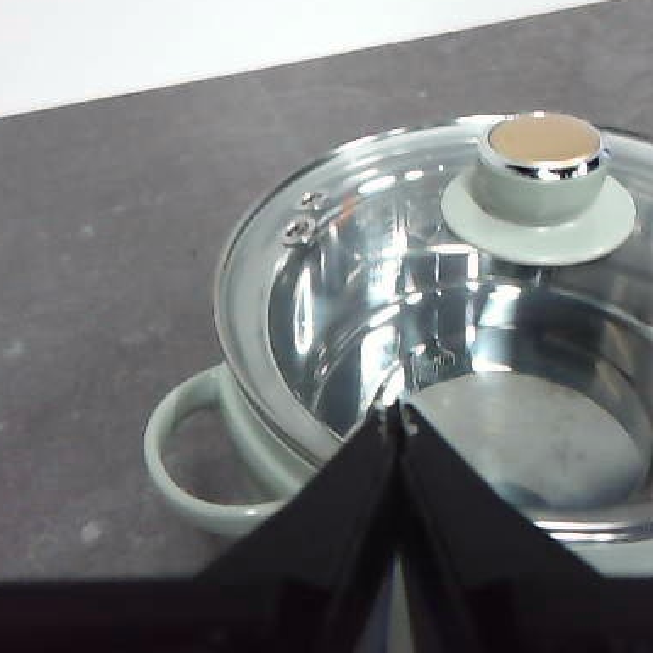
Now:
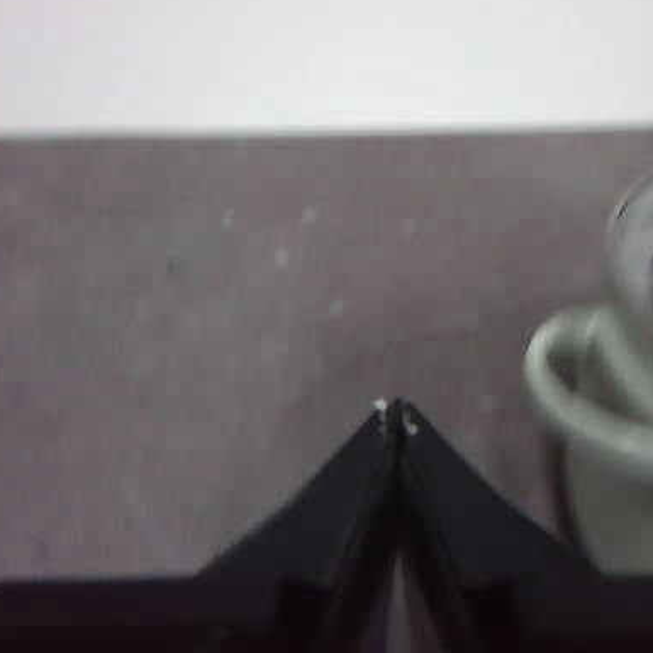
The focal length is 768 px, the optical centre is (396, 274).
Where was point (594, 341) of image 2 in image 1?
[219, 400]
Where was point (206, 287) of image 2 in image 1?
out of view
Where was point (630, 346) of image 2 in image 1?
[241, 413]
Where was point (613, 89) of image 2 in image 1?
[284, 24]
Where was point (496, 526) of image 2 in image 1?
on the gripper
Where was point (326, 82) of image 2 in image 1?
out of view
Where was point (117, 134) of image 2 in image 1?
out of view
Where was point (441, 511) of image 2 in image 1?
on the gripper
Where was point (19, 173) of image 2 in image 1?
out of view
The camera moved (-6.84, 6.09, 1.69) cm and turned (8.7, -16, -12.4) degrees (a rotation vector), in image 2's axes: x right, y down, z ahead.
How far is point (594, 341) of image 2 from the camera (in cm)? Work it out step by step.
Match in image 1: (219, 400)
Lens distortion: small
Without the rotation = (219, 400) rotated by (-8.7, 16, 12.4) degrees = (397, 499)
Disparity in x = 397 - 594 = -197 px
Pixels from centre = 397 - 396 = 1 px
Depth = (focal length * move right - pixels from centre * move ahead) / disparity = (768 * (-6.84) - 1 * 1.69) / (-197) = (-5253.12 - 1.69) / (-197) = -5254.81 / (-197) = 26.7 cm
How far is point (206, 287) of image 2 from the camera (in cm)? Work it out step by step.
Match in image 1: out of view, so can't triangulate
Depth by eye: about 51.5 cm
